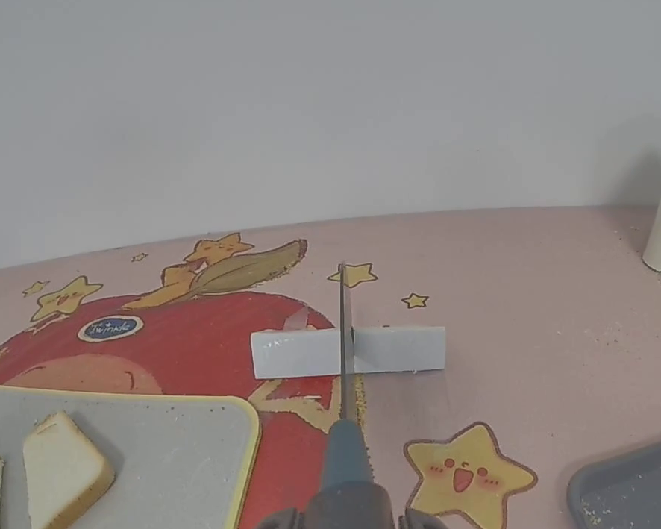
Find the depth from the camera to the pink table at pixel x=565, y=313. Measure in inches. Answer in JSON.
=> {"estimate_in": 10}
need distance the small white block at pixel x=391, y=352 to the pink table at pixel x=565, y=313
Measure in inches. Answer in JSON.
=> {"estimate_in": 6}
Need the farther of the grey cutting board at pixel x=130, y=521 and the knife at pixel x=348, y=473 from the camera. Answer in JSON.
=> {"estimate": "grey cutting board"}
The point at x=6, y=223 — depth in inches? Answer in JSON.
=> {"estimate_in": 18}
